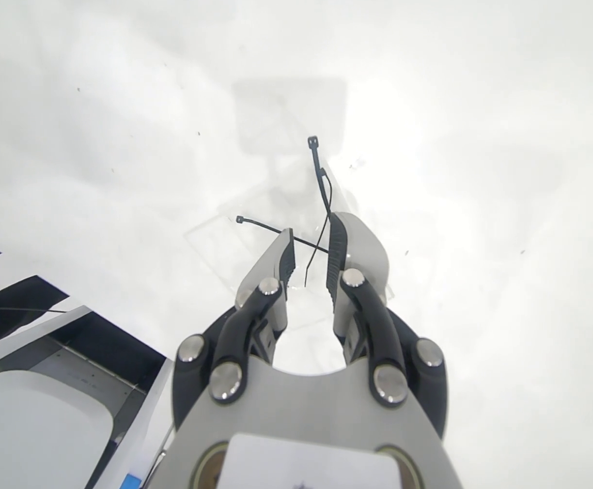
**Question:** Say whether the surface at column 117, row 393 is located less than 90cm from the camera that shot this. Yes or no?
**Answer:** yes

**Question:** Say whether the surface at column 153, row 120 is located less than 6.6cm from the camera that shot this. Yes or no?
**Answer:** no

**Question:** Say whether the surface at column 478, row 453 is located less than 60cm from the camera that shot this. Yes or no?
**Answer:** yes

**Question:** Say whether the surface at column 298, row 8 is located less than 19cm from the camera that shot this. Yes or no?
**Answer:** yes

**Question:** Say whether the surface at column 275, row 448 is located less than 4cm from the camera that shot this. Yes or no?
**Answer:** no

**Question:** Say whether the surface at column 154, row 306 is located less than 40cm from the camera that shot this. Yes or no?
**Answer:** yes

